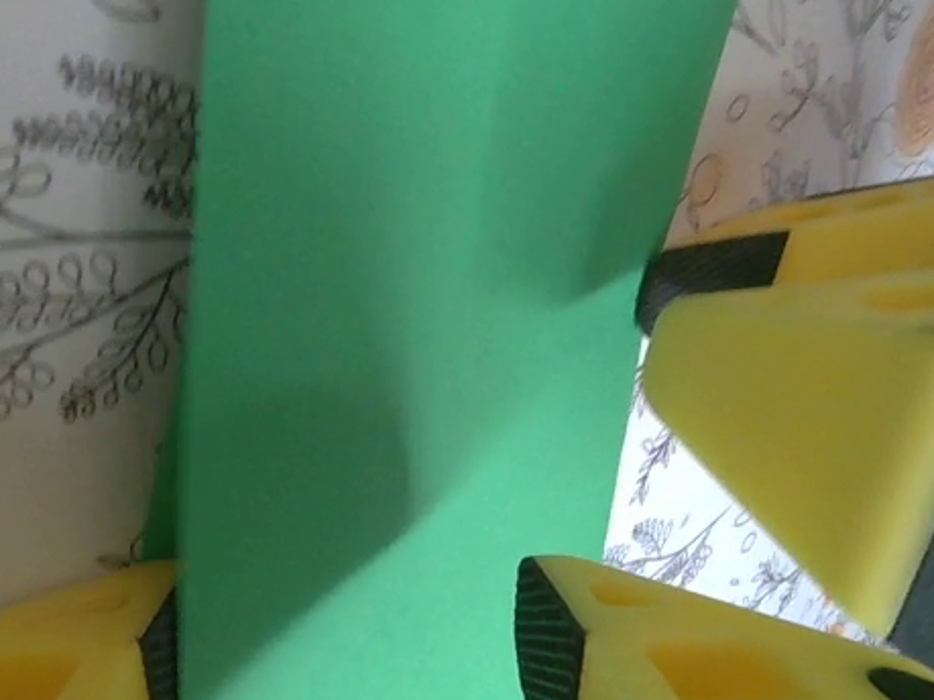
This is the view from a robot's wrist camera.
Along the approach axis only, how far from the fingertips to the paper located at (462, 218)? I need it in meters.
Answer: 0.027
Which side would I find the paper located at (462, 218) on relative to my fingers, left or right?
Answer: right
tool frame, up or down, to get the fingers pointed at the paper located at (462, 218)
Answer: up
